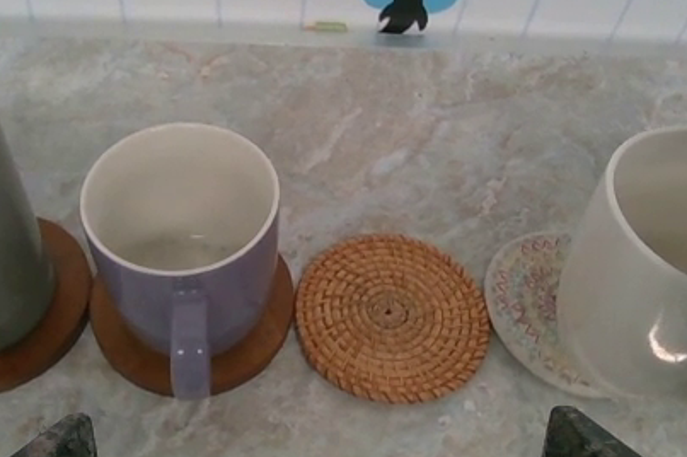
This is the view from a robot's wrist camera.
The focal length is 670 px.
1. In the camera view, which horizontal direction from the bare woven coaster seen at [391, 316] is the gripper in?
Left.
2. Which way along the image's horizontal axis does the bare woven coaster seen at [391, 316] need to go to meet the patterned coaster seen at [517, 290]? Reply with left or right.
Right.
